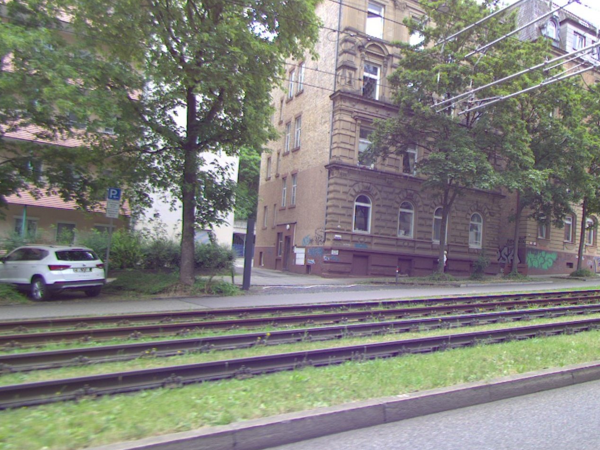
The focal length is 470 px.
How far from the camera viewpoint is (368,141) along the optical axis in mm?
23129

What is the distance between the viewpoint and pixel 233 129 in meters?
17.6

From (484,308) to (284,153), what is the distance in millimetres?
23357

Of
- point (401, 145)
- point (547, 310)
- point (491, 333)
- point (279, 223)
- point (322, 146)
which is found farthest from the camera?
point (279, 223)

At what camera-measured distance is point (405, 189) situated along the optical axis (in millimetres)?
27041

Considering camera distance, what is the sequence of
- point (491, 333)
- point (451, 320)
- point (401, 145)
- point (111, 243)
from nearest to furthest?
point (491, 333), point (451, 320), point (111, 243), point (401, 145)

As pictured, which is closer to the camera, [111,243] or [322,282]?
[322,282]

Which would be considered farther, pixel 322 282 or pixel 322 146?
pixel 322 146

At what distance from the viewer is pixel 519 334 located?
24.2 ft

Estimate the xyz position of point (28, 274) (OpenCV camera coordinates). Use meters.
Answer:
(-7.95, 1.44, 14.98)

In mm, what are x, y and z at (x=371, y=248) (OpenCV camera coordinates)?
(4072, 1284, 26110)

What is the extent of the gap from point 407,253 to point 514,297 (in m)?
15.4

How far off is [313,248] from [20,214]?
547 inches

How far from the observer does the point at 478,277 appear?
73.1 feet

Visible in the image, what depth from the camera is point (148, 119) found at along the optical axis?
14265 mm

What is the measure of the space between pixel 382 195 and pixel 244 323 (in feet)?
62.7

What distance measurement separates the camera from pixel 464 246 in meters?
28.9

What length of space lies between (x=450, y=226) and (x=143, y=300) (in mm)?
20154

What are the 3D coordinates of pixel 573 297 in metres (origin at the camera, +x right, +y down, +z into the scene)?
(7.69, 1.94, 12.26)

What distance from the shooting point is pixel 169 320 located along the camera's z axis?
9.13m

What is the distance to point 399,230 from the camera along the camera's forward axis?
2708 cm

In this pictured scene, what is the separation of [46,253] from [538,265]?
2959 cm

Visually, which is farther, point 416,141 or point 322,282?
point 416,141
